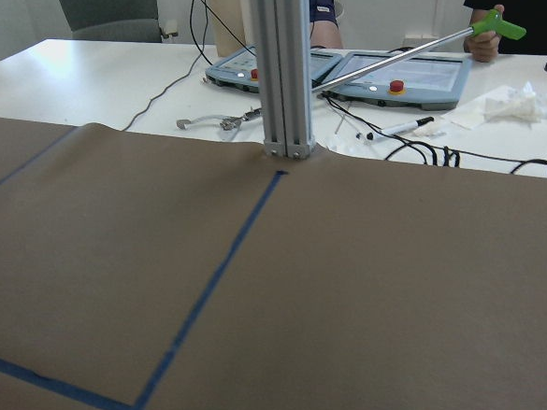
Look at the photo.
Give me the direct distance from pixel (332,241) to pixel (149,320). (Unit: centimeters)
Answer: 21
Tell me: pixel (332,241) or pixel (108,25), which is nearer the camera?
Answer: pixel (332,241)
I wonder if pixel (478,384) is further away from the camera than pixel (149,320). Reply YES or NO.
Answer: NO
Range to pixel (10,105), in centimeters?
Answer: 112
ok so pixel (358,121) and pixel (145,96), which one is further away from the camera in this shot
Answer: pixel (145,96)
